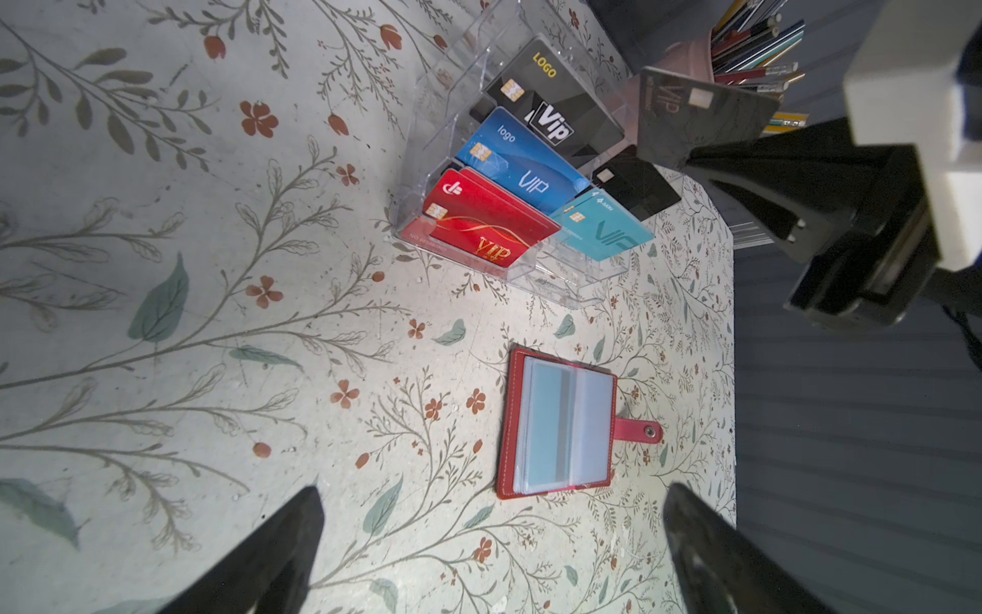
Prompt: To put the LOGO card at column 537, row 88 where the dark card at column 693, row 113 is, should it go right or left in the photo?
1) right
2) left
Response: 1)

Prompt: is the gripper on target to within 2 cm relative to the red card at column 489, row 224?
1) No
2) Yes
Response: 1)

Prompt: In image coordinates, is the dark card at column 693, row 113 located right or left of the blue card at column 503, row 152?
1) right
2) left
Response: 1)

Prompt: Tell me whether the LOGO card at column 537, row 88 needs to go down or up in the image to reach the red card at column 489, row 224.
1) down
2) up
Response: 1)

